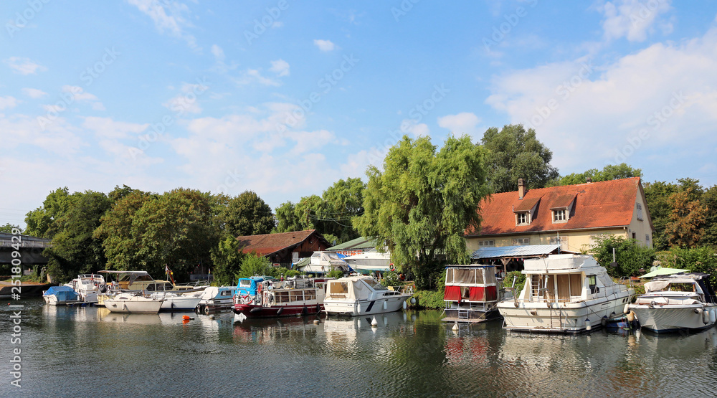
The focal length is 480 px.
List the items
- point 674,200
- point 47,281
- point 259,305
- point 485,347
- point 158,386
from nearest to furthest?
point 158,386
point 485,347
point 259,305
point 674,200
point 47,281

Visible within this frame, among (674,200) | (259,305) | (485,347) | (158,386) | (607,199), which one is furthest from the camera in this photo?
(674,200)

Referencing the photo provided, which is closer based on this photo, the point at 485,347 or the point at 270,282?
the point at 485,347

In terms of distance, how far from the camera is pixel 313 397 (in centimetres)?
1462

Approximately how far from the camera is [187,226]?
54.7 metres

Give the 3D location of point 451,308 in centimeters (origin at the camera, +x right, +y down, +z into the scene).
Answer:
(567, 665, 2912)

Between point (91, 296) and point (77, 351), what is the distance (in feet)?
91.7

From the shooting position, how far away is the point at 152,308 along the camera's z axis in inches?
1487

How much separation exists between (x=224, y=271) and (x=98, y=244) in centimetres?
2137

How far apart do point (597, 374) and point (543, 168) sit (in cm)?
5174

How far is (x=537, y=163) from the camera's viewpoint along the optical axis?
63281 mm

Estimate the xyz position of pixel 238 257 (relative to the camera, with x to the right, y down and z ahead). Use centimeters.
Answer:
(-1315, 644, 5222)

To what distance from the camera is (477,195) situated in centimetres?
3619

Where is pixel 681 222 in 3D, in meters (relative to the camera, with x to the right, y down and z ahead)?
(33.70, 2.47, 49.78)

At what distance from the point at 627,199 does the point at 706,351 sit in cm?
2452

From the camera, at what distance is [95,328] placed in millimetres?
29766

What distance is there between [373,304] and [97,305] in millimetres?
29311

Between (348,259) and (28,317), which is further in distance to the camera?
(348,259)

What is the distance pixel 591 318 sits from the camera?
23.9m

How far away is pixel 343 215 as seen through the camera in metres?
77.9

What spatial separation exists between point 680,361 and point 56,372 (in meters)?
23.5

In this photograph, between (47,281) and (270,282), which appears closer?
(270,282)

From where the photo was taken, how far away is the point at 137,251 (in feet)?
176
